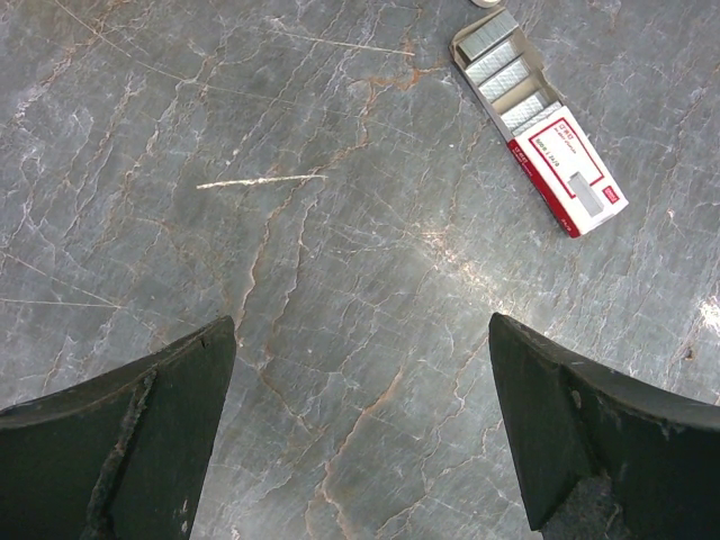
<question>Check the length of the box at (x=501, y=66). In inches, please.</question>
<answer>5.3 in</answer>
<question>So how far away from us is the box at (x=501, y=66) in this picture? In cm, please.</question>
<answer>26.1 cm</answer>
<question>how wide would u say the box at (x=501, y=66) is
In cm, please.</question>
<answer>4.1 cm</answer>
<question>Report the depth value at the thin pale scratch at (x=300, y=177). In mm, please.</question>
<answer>245 mm</answer>
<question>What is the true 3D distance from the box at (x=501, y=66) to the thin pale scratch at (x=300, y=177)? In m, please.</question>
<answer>0.137 m</answer>
